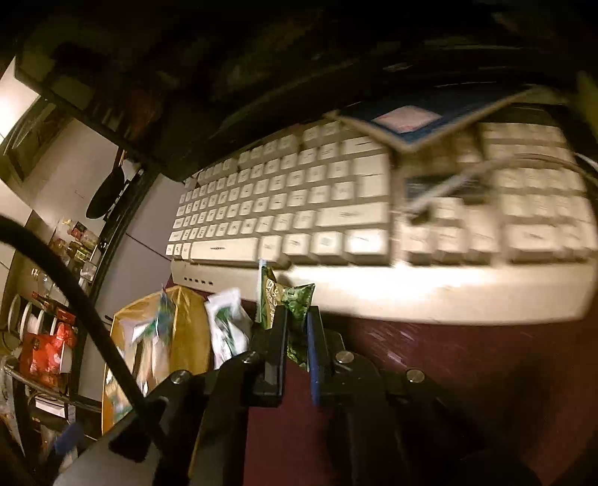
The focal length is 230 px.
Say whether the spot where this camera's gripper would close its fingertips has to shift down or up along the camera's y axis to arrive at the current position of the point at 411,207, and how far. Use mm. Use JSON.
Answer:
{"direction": "up", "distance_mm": 62}

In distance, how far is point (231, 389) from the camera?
0.061 metres

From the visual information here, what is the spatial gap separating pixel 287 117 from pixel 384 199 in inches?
5.10

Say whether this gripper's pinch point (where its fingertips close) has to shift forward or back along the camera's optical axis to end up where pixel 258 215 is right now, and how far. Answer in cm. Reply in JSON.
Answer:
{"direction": "forward", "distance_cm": 5.7}

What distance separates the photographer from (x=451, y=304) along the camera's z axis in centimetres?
10.1

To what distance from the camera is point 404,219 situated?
0.395 ft

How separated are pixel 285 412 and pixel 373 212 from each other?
13.8 cm

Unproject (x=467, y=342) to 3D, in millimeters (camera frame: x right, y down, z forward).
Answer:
(88, 47, 89)

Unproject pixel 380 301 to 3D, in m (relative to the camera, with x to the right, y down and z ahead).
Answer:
(0.048, 0.028, 0.127)

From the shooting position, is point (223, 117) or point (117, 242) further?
point (117, 242)

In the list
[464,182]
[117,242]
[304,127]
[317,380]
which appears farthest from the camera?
[117,242]

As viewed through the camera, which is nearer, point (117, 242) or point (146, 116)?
point (146, 116)

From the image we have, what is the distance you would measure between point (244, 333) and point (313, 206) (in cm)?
9.8

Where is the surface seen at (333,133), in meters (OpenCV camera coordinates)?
(0.028, -0.094, 0.164)

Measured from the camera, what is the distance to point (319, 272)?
0.156 m

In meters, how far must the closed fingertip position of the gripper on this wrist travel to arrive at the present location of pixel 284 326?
0.028

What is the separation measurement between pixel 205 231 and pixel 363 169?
16.8 centimetres

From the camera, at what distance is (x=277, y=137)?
20.7cm

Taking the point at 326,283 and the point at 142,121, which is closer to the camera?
the point at 326,283

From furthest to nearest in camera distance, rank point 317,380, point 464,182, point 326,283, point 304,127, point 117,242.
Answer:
1. point 117,242
2. point 304,127
3. point 326,283
4. point 464,182
5. point 317,380

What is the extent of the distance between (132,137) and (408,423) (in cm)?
37.3

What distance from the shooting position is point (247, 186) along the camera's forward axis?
8.09 inches

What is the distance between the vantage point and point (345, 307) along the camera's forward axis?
0.138 meters

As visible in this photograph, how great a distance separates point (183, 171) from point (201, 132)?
96 mm

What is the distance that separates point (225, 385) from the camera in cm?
6.3

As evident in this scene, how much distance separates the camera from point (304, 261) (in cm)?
15.6

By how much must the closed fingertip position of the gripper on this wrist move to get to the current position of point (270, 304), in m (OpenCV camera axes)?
(-0.019, -0.004, 0.012)
